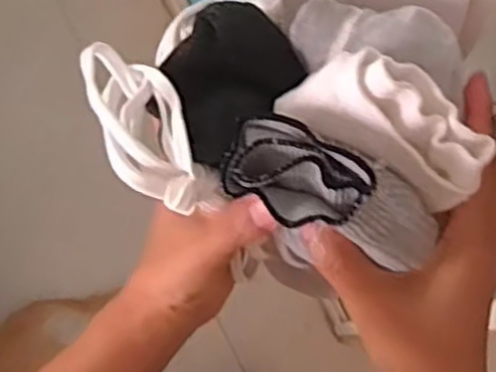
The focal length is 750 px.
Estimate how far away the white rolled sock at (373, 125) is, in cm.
30.1
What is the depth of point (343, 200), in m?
0.279
